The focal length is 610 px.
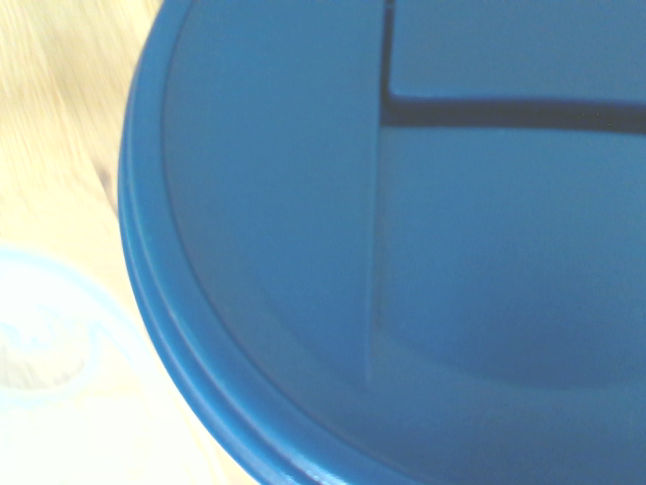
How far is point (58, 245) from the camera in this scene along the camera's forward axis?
33.2cm

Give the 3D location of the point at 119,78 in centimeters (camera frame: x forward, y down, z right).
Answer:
(30.4, -7.8, -10.1)

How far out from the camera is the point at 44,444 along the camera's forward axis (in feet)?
1.23

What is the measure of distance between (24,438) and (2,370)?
1.88 inches

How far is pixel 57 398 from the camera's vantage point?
14.36 inches

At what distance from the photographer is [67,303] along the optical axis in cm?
34.5

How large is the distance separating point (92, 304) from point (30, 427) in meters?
0.09

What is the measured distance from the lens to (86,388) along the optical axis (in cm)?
36.5

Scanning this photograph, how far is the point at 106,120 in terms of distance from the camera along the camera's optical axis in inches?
12.25

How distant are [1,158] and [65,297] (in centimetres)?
8.2

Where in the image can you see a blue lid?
[404, 232]

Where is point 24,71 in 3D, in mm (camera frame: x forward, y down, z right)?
(299, -80, -145)

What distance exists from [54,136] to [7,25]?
55 mm

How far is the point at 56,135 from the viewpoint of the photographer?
0.31 metres

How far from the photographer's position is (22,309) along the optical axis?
343mm
